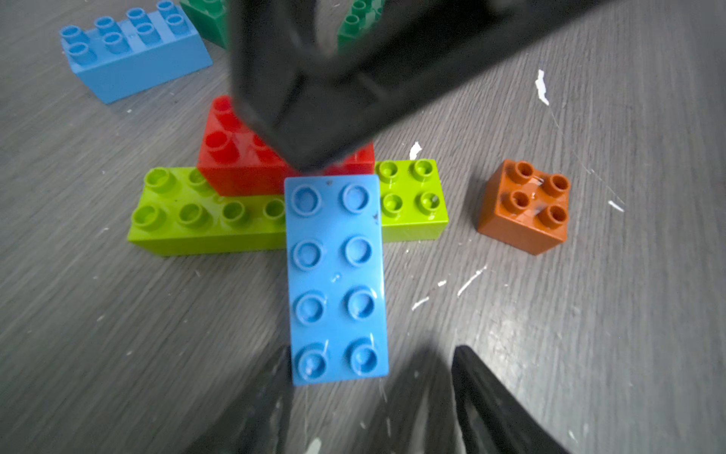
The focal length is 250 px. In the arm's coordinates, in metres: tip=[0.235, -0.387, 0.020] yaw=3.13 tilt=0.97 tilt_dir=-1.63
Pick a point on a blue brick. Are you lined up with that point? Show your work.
Blue brick: at (336, 279)
Where the gripper would land, going straight down: (369, 361)
Error right in the image ≈ -0.012 m
Error up in the image ≈ 0.022 m
Image right, in the arm's axes = (cos(yaw), sin(yaw)) = (cos(3.13), sin(3.13)) = (-1.000, 0.012)
Image up, in the arm's axes = (-sin(yaw), cos(yaw)) = (-0.012, -1.000)
Move = error right * image right + error up * image up = -0.012 * (-1.000, 0.012) + 0.022 * (-0.012, -1.000) = (0.012, -0.022) m
New position = tip + move = (0.235, -0.387) + (0.012, -0.022) = (0.247, -0.409) m
Length of the move = sqrt(0.012^2 + (-0.022)^2) = 0.025 m
Lined up (within 0.02 m)? 0.025 >= 0.02, so no
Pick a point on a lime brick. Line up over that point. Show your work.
Lime brick: at (203, 220)
Where the gripper would land, going straight down: (369, 361)
Error right in the image ≈ -0.065 m
Error up in the image ≈ 0.044 m
Image right, in the arm's axes = (cos(yaw), sin(yaw)) = (cos(3.13), sin(3.13)) = (-1.000, 0.012)
Image up, in the arm's axes = (-sin(yaw), cos(yaw)) = (-0.012, -1.000)
Move = error right * image right + error up * image up = -0.065 * (-1.000, 0.012) + 0.044 * (-0.012, -1.000) = (0.064, -0.045) m
New position = tip + move = (0.235, -0.387) + (0.064, -0.045) = (0.299, -0.432) m
Length of the move = sqrt(0.064^2 + (-0.045)^2) = 0.078 m
Lined up before the move (within 0.02 m)? 0.078 >= 0.02, so no
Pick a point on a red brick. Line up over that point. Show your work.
Red brick: at (235, 157)
Where the gripper would land, going straight down: (369, 361)
Error right in the image ≈ -0.049 m
Error up in the image ≈ 0.058 m
Image right, in the arm's axes = (cos(yaw), sin(yaw)) = (cos(3.13), sin(3.13)) = (-1.000, 0.012)
Image up, in the arm's axes = (-sin(yaw), cos(yaw)) = (-0.012, -1.000)
Move = error right * image right + error up * image up = -0.049 * (-1.000, 0.012) + 0.058 * (-0.012, -1.000) = (0.048, -0.059) m
New position = tip + move = (0.235, -0.387) + (0.048, -0.059) = (0.283, -0.446) m
Length of the move = sqrt(0.048^2 + (-0.059)^2) = 0.076 m
Lined up before the move (within 0.02 m)? 0.076 >= 0.02, so no
